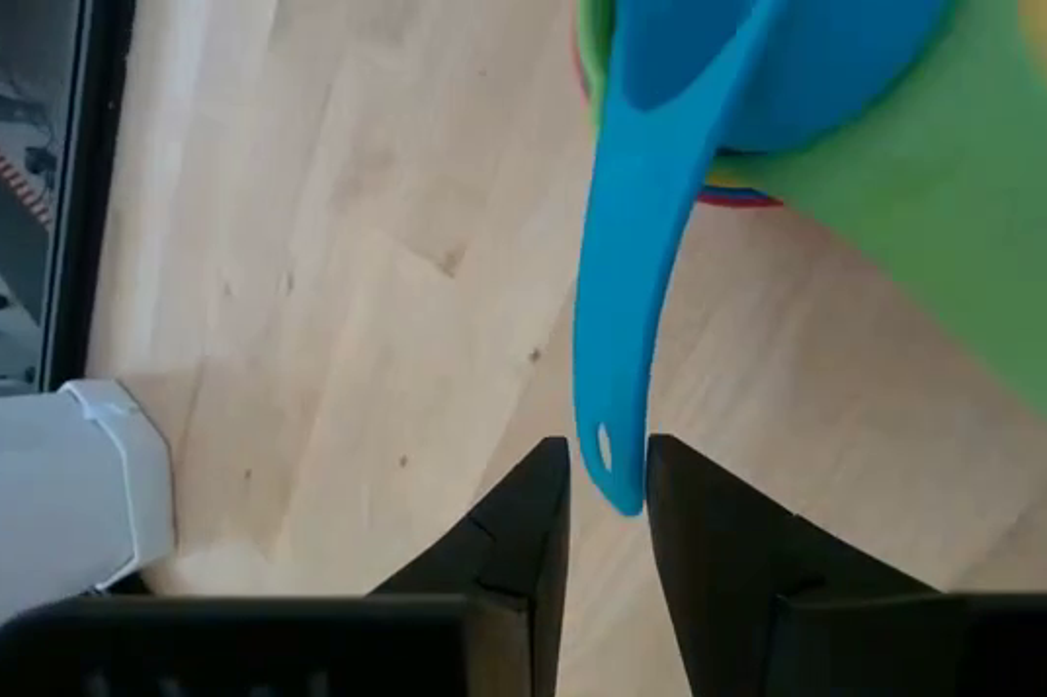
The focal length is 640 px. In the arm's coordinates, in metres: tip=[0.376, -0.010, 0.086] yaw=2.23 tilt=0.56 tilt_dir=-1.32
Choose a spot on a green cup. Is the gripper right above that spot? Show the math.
Green cup: pixel (981, 215)
Spot straight below the gripper: (744, 384)
Offset right in the image ≈ 0.055 m
Offset up in the image ≈ 0.047 m
Image right, in the arm's axes = (cos(yaw), sin(yaw)) = (cos(2.23), sin(2.23)) = (-0.612, 0.790)
Image up, in the arm's axes = (-sin(yaw), cos(yaw)) = (-0.790, -0.612)
Move = offset right × image right + offset up × image up = 0.055 × (-0.612, 0.790) + 0.047 × (-0.790, -0.612) = (-0.071, 0.015) m
Target = tip + move = (0.376, -0.010) + (-0.071, 0.015) = (0.305, 0.005) m
Distance to move = √((-0.071)² + 0.015²) = 0.073 m
Lined up (within 0.02 m)? 0.073 ≥ 0.02, so no
